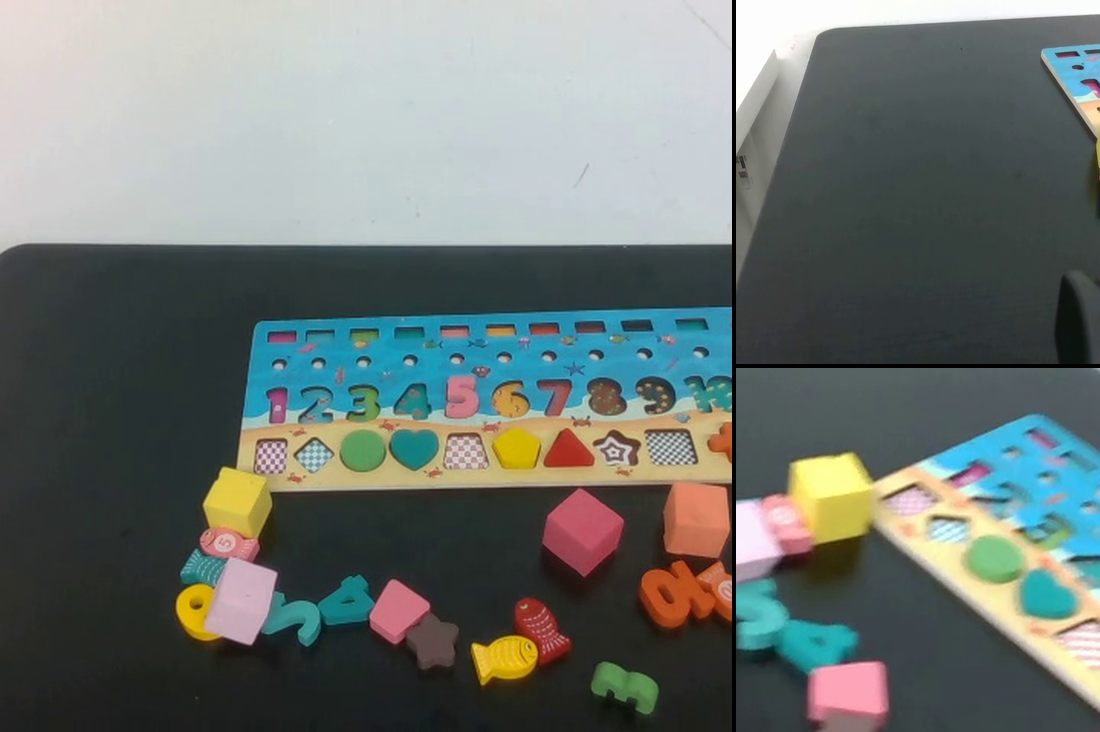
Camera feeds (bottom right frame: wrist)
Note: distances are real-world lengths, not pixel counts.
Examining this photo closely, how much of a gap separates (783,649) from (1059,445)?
262 mm

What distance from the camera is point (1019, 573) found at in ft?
1.78

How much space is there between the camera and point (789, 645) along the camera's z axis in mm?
475

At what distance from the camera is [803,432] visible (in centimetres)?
62.1

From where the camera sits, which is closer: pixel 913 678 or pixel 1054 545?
pixel 913 678

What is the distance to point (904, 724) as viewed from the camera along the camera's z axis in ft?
1.50

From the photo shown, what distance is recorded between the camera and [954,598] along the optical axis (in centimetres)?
52.7

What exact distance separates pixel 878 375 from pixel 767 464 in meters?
0.13

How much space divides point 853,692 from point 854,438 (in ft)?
0.73

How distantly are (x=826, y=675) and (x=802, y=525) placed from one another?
0.11m

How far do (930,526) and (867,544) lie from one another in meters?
0.04

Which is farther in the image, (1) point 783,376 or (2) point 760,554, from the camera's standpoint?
(1) point 783,376

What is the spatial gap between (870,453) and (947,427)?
6.4 centimetres

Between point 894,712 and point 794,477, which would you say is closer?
point 894,712

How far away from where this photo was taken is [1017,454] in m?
0.63

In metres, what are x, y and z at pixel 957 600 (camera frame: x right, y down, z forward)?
(0.021, 0.028, 0.526)

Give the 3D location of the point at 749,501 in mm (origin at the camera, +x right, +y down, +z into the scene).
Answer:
(-97, -28, 562)

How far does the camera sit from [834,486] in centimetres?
53.4

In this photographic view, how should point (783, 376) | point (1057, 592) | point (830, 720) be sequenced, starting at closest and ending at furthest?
point (830, 720), point (1057, 592), point (783, 376)

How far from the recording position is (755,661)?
1.554 ft

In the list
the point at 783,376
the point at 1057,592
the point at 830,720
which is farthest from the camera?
the point at 783,376

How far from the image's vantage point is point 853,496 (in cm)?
53.5

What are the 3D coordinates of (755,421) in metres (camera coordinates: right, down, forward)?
(-0.103, -0.082, 0.622)
